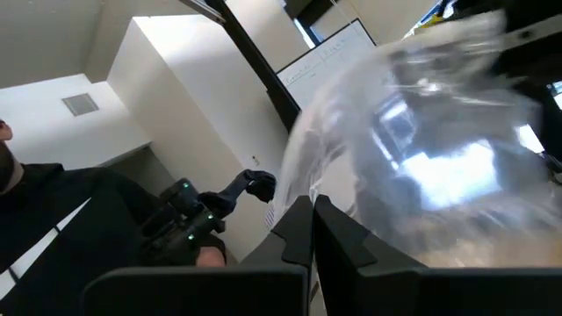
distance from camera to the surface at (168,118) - 342.1 centimetres
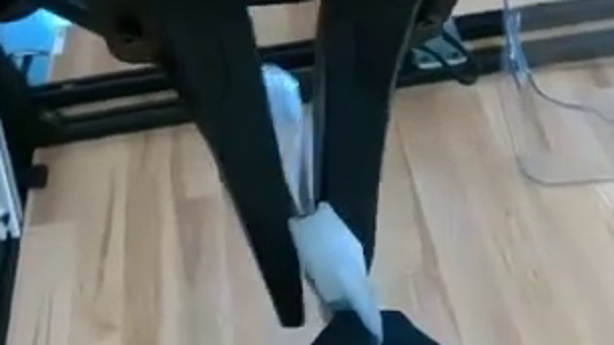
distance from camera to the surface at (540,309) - 49.7 centimetres
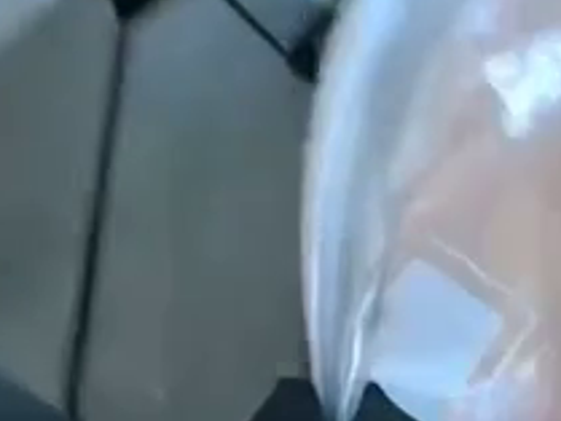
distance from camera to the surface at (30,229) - 250.2 centimetres
